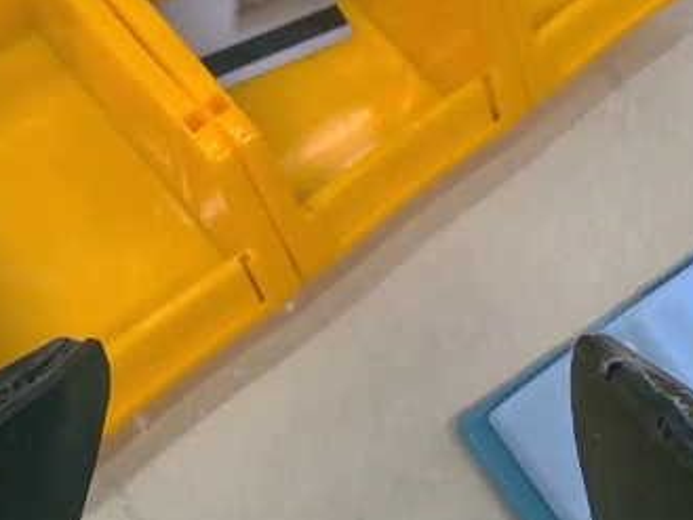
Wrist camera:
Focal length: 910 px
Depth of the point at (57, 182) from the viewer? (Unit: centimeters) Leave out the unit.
36.9
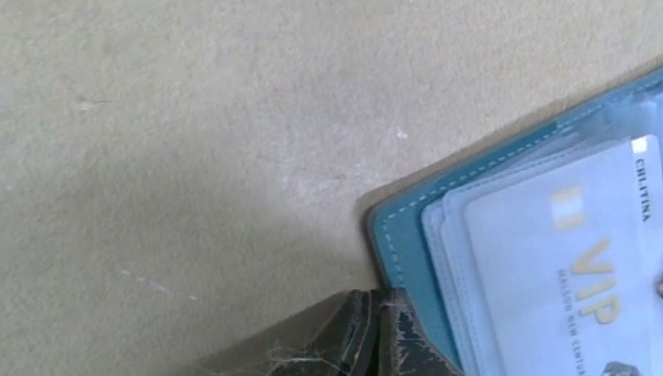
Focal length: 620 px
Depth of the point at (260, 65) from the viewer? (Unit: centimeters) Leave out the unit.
12.8
